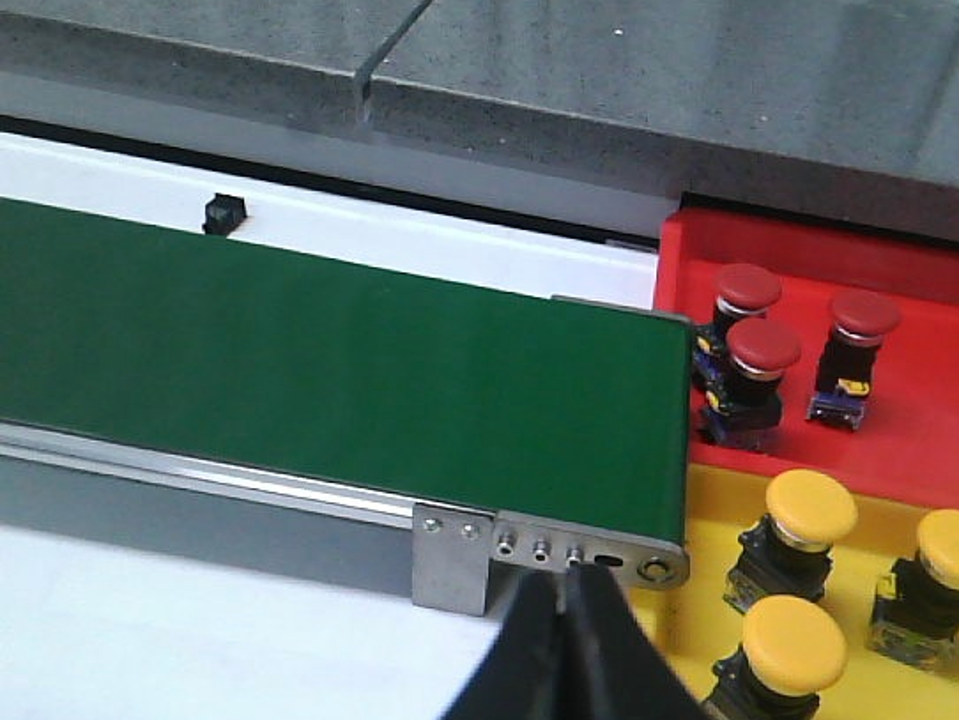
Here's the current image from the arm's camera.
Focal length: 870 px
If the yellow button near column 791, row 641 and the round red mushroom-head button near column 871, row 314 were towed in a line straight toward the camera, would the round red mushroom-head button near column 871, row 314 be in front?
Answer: No
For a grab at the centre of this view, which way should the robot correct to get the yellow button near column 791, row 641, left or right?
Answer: Right
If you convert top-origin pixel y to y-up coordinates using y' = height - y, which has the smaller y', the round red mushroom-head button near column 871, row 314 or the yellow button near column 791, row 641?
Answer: The yellow button
